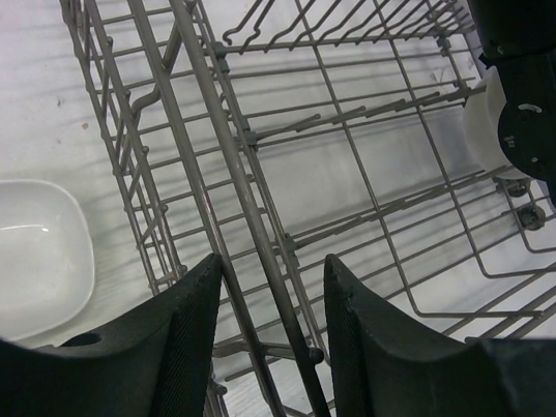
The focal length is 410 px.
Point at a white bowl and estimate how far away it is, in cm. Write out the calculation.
Position in the image: (23, 254)
Edge pixels: (23, 181), (23, 337)
Size in the image = 337 - 181 = 156 px
Real size: about 10.6 cm
Depth = focal length * real size / size in the image = 410 * 10.6 / 156 = 27.9 cm
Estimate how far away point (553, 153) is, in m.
0.18
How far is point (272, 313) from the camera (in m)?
0.35
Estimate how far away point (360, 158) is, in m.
0.44
